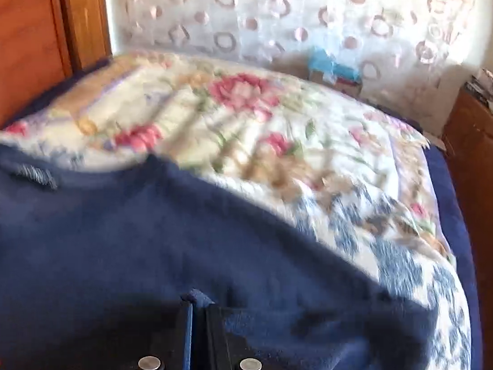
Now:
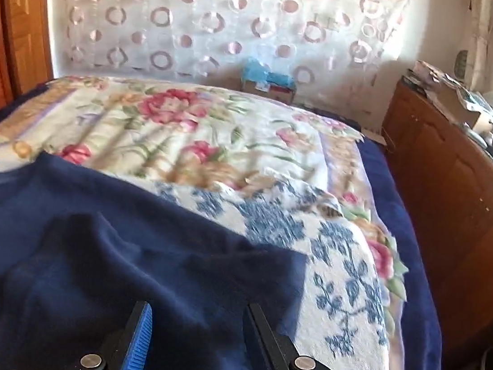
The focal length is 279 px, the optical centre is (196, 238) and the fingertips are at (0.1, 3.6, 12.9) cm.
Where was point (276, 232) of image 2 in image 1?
[402, 277]
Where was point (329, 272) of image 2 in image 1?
[438, 320]
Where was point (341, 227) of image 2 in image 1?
[446, 271]
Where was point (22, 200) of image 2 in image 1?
[131, 211]
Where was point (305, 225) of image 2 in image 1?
[423, 270]
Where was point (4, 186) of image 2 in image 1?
[103, 191]
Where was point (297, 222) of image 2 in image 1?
[417, 267]
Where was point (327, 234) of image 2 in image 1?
[438, 281]
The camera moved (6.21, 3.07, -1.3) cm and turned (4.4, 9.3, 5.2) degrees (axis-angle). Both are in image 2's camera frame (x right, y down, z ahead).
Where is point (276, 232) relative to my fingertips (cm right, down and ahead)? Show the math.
Match in image 1: (402, 277)
Lens distortion: too large to triangulate
Depth ~ 18.0 cm
Right of the camera = (x - centre x) * depth / focal length = (276 - 196) * 18.0 / 279 = 5.2 cm
Down from the camera = (y - centre y) * depth / focal length = (232 - 238) * 18.0 / 279 = -0.4 cm
From the fingertips = (right, down, depth) - fingertips = (5.2, -0.4, 18.0) - (0.1, 3.6, 12.9) = (5.1, -4.0, 5.1) cm
Between the fingers? no
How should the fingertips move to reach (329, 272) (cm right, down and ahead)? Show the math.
Match in image 1: (438, 320)
Lens distortion: too large to triangulate
Depth ~ 16.1 cm
Right of the camera ~ 8.4 cm
Down from the camera ~ 2.1 cm
From the fingertips = (right, down, depth) - fingertips = (8.4, 2.1, 16.1) - (0.1, 3.6, 12.9) = (8.3, -1.5, 3.2) cm
Between the fingers? no
